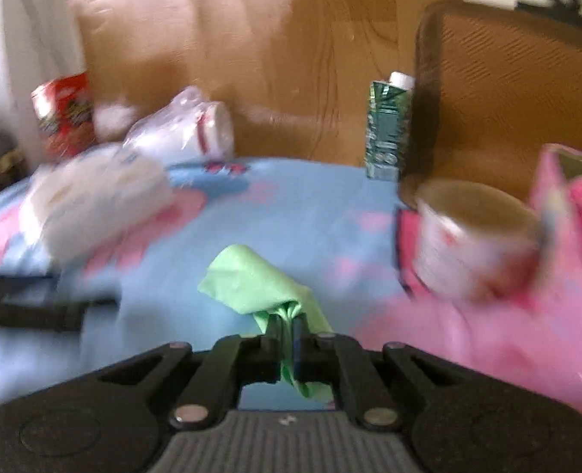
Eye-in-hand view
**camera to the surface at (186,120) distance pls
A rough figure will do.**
I'd estimate 38 centimetres.

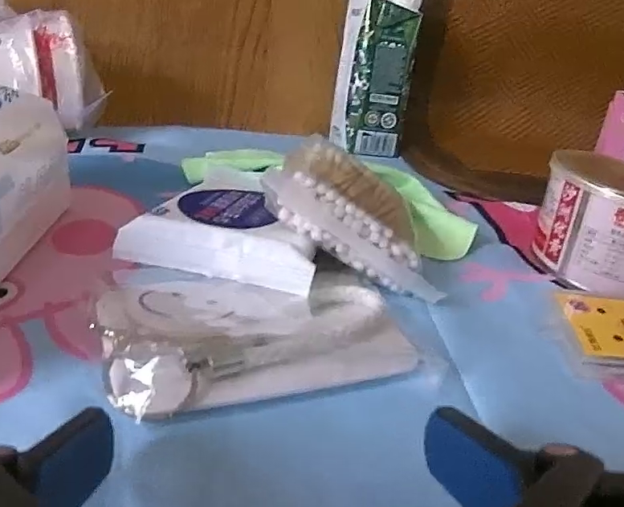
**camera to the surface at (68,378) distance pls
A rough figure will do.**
I'd estimate 17 centimetres.

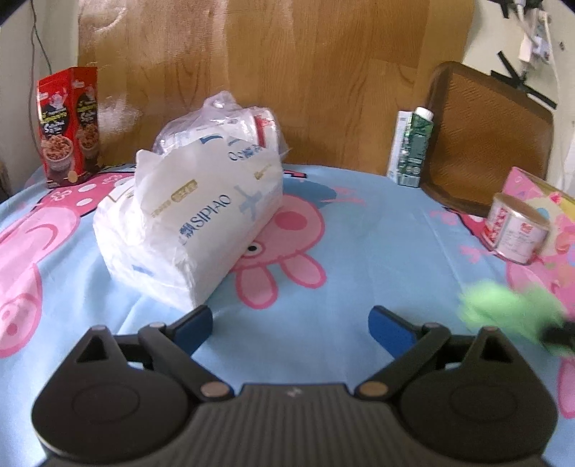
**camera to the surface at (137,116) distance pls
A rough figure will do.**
I'd estimate 38 centimetres.

